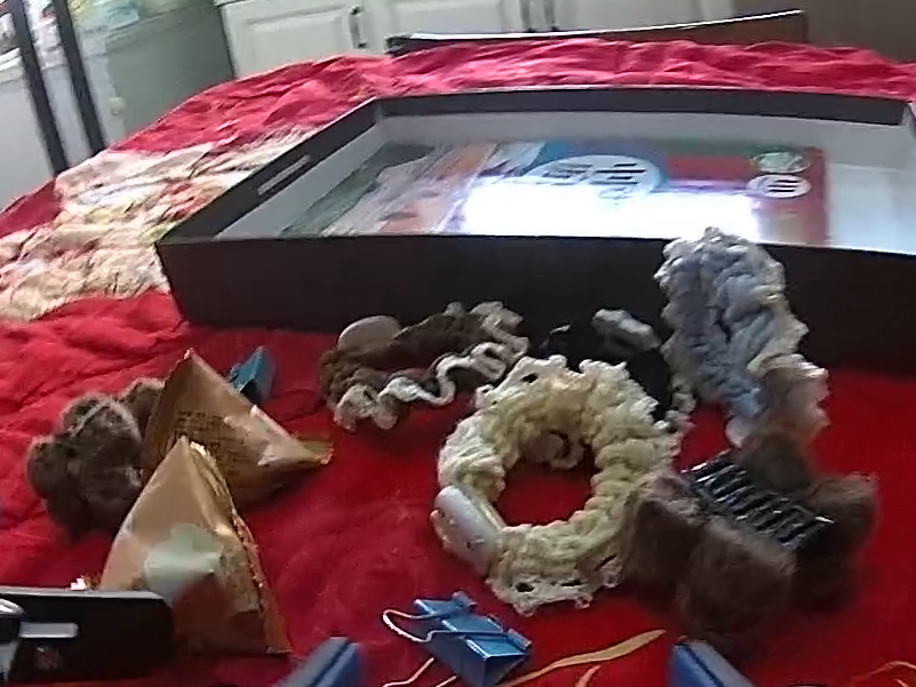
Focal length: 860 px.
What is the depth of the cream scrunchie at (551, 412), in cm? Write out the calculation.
True span ~ 6.7 cm
Edges: (493, 591), (601, 363)
Apparent span = sqrt((601 - 493)**2 + (591 - 363)**2) = 252 px
Distance from the camera = focal length * true span / apparent span = 860 * 6.7 / 252 = 22.9 cm
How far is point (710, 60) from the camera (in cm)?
61.6
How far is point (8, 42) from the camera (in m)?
2.506
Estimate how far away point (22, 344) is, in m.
0.368
